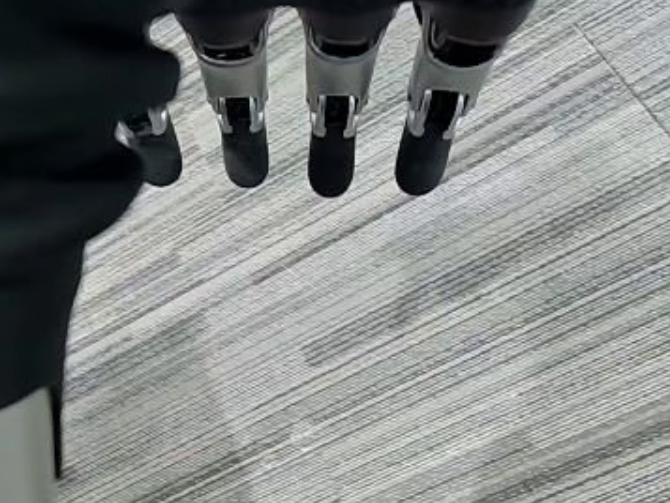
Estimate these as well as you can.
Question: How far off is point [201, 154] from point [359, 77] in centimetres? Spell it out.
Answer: Sixty-seven centimetres.

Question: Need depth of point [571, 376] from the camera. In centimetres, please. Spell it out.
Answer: Fifty-eight centimetres.

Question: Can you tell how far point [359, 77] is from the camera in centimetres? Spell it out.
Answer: Seventeen centimetres.

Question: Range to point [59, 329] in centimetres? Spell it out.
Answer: Seven centimetres.

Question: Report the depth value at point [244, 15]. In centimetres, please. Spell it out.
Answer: Twelve centimetres.

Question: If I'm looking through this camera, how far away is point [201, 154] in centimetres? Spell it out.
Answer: Eighty-one centimetres.

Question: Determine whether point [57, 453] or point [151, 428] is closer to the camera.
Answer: Point [57, 453].

